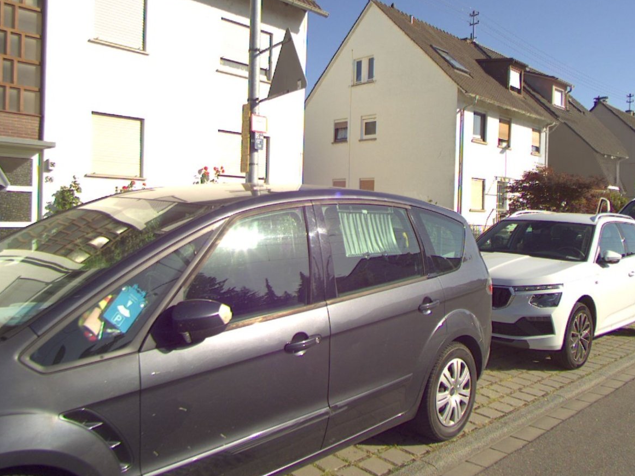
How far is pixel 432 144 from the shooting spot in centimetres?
2224

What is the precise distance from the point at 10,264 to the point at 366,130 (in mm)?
22624

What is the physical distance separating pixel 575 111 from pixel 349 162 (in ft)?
45.4

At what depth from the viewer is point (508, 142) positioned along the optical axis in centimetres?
2415

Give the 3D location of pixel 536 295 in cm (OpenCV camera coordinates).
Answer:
(210, 53, 544)

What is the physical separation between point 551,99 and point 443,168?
35.1 feet

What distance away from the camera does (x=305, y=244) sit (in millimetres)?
2836

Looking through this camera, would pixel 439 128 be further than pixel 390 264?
Yes

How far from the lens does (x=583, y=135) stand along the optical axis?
2998 centimetres

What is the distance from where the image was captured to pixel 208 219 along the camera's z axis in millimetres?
2388

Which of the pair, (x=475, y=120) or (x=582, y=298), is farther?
(x=475, y=120)

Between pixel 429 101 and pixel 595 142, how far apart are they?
14406 millimetres

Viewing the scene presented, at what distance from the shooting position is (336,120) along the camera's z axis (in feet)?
85.2

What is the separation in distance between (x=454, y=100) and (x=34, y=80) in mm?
15752

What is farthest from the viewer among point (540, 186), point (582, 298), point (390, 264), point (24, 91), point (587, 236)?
point (540, 186)

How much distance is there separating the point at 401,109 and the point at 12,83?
54.0 ft

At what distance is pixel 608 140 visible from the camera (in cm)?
3266

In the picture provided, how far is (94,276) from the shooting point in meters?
3.54

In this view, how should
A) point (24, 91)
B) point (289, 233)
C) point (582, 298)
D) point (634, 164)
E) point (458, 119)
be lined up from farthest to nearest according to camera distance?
point (634, 164) → point (458, 119) → point (24, 91) → point (582, 298) → point (289, 233)

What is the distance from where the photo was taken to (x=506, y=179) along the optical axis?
2466cm

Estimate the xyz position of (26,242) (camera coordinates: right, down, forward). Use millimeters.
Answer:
(-1597, 24, 2883)

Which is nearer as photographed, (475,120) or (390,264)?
(390,264)

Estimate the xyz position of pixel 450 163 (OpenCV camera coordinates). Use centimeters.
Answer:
(520, -286, 2171)
